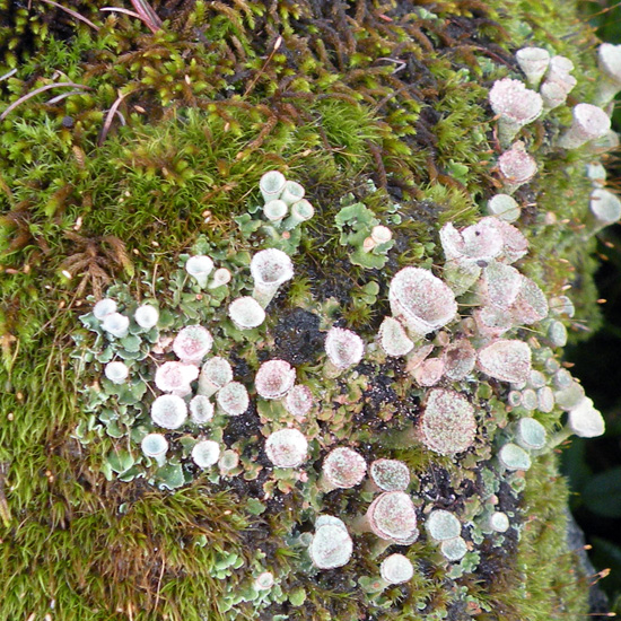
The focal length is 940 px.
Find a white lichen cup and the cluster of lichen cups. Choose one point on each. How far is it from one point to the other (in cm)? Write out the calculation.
White lichen cup: pixel (513, 107), depth ≈ 10.9 cm
Cluster of lichen cups: pixel (577, 133), depth ≈ 11.5 cm
Gap across the image ≈ 0.9 cm
Depth gap = 11.5 - 10.9 = 0.6 cm
Straight-line distance = sqrt(gap across the image^2 + depth gap^2) = sqrt(0.9^2 + 0.6^2) = 1.1 cm
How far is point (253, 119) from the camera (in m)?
0.100
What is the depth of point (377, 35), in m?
0.107
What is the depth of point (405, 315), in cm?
9.5
